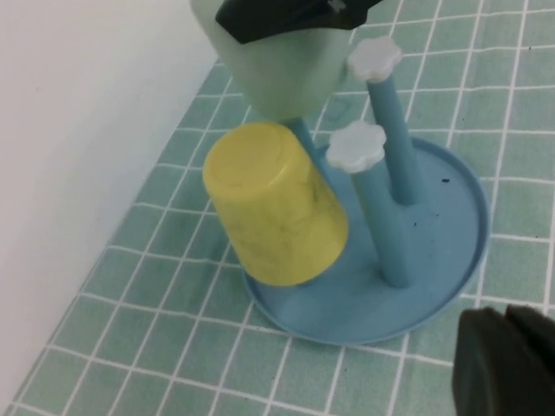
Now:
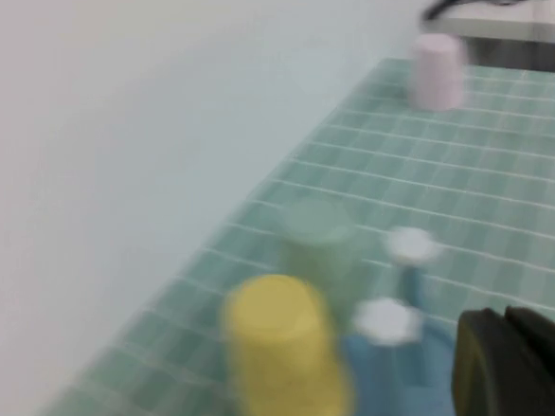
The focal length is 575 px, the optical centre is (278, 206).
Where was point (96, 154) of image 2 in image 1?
[21, 53]
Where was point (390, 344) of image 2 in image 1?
[372, 167]
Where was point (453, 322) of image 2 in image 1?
[443, 131]
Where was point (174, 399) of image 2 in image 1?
[186, 276]
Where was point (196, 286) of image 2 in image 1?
[179, 166]
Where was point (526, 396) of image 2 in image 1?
on the gripper
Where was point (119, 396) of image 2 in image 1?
[133, 287]
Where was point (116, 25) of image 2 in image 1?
out of view
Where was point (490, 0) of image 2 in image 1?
out of view
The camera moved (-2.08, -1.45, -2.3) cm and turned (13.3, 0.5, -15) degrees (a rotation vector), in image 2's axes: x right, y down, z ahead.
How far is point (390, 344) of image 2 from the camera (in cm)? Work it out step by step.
Match in image 1: (372, 167)
Lens distortion: small
Corrected for the turn = (372, 167) rotated by (-13.3, -0.5, 15) degrees = (358, 325)
Parallax in x = 358 − 390 = -32 px
Pixels from centre = 358 − 278 = 80 px
Depth = (focal length × move right − pixels from centre × move ahead) / parallax = (575 × (-2.08) − 80 × (-2.3)) / (-32) = (-1196 − (-184)) / (-32) = -1012 / (-32) = 31.6 cm
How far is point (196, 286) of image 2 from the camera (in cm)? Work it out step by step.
Match in image 1: (179, 166)
Lens distortion: small
Corrected for the turn = (179, 166) rotated by (-13.3, -0.5, 15) degrees = (170, 274)
Parallax in x = 170 − 196 = -26 px
Pixels from centre = 170 − 278 = -108 px
Depth = (focal length × move right − pixels from centre × move ahead) / parallax = (575 × (-2.08) − (-108) × (-2.3)) / (-26) = (-1196 − 248.4) / (-26) = -1444.4 / (-26) = 55.6 cm
